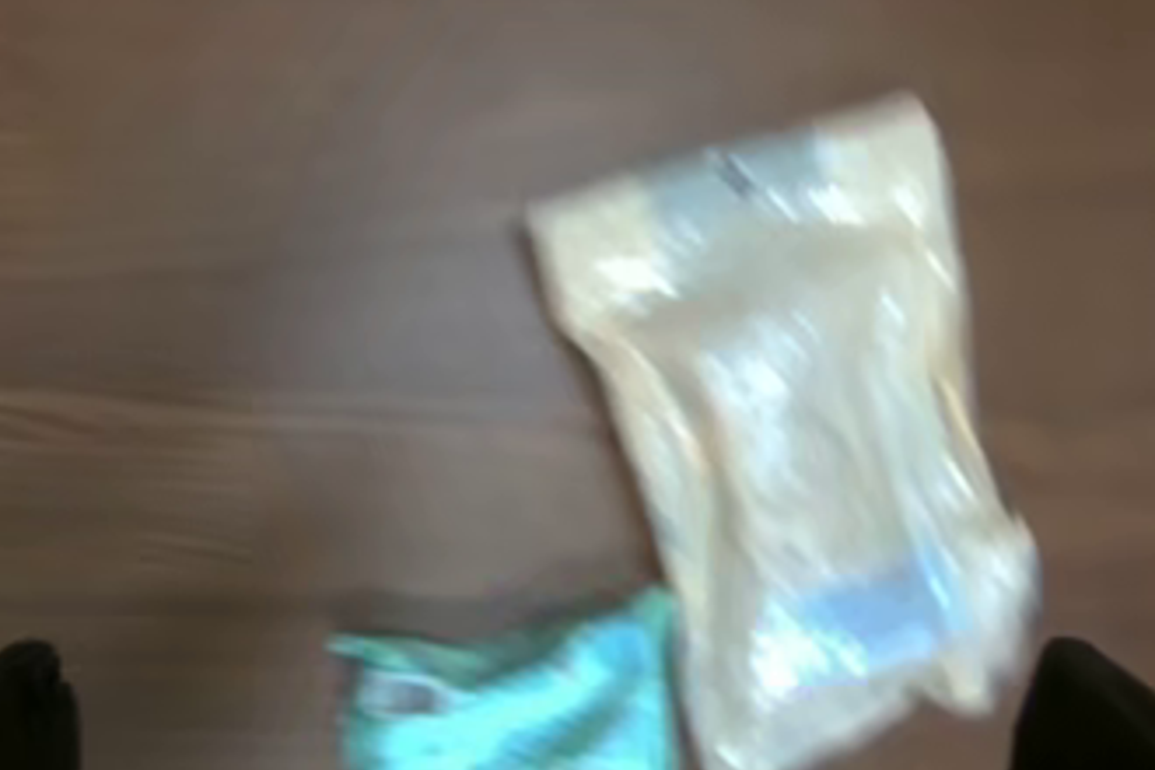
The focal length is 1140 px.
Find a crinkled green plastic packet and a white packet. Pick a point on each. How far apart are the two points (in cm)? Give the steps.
Crinkled green plastic packet: pixel (512, 722), depth ≈ 39.5 cm
White packet: pixel (750, 271), depth ≈ 42.9 cm
Difference in the image plane ≈ 18.2 cm
Depth difference = 42.9 − 39.5 = 3.4 cm
Straight-line distance = √(difference in the image plane² + depth difference²) = √(18.2² + 3.4²) = 18.5 cm
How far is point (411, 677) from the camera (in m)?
0.396
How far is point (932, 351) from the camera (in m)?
0.432
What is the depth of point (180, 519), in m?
0.413
